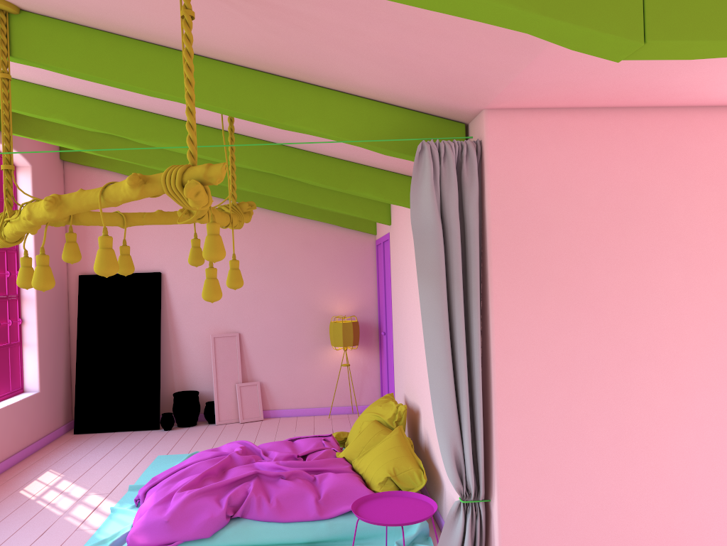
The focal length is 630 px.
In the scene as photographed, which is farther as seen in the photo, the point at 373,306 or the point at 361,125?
the point at 373,306

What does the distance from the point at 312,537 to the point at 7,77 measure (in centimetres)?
368

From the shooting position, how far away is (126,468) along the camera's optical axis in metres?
6.97

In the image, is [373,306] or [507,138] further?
[373,306]

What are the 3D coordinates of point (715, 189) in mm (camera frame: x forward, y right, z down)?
(3532, 1974, -509)

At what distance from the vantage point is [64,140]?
23.9ft

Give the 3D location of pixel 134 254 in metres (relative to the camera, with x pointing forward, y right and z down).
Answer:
(9.16, -3.33, -0.37)

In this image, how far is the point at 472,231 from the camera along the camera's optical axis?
3463mm

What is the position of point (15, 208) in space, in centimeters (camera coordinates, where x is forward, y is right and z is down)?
(799, -442, -91)

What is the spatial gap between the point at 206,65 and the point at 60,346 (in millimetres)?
6466

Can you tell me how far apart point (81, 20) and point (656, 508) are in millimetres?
4199

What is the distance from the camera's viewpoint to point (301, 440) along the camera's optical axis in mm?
6392

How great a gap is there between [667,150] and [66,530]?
5352 millimetres

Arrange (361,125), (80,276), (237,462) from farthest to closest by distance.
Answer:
(80,276), (237,462), (361,125)

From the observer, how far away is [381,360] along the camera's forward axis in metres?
9.37

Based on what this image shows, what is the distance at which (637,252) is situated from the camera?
350 cm

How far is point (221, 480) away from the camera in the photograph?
4.98 meters

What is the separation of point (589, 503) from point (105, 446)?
6443 mm

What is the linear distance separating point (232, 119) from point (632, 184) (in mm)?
2400

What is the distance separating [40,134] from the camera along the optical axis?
285 inches

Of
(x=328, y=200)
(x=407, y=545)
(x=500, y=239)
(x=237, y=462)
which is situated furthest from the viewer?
(x=328, y=200)

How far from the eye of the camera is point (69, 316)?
909 centimetres

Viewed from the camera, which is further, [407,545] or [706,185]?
[407,545]
